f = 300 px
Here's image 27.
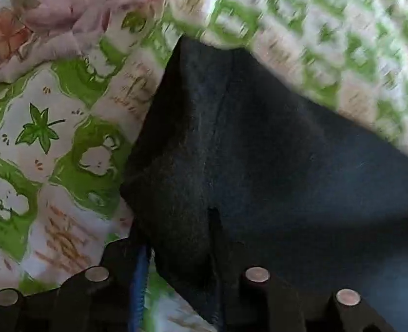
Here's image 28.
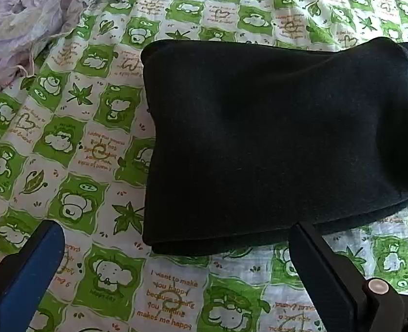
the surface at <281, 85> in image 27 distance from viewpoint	0.15 meters
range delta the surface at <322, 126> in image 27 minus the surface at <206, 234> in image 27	0.06 meters
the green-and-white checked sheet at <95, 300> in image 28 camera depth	0.17 meters
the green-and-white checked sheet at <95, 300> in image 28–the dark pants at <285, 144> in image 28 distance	0.15 meters
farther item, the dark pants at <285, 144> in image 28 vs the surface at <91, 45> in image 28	The surface at <91, 45> in image 28
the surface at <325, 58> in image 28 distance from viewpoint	0.19 meters
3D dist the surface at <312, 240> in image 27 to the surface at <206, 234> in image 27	0.08 meters
